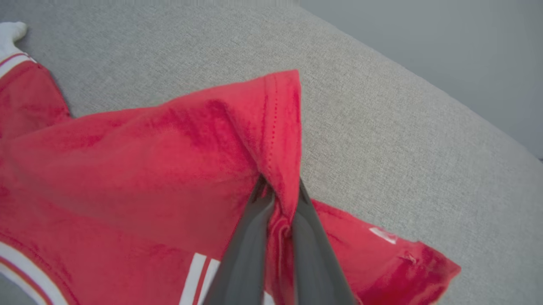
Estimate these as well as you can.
From the look of it, point (x=126, y=253) is 6 in from the camera.
As the crow flies, point (x=95, y=43) to point (x=124, y=12) is 2 in.
Along the camera's viewing axis, point (x=79, y=277) is 6 in out.
Seen from the camera, point (x=95, y=43) lies at a depth of 8 in.
Point (x=135, y=95) lies at roughly 7 in from the camera.
The z-distance from the camera to point (x=124, y=12) is 8 in.
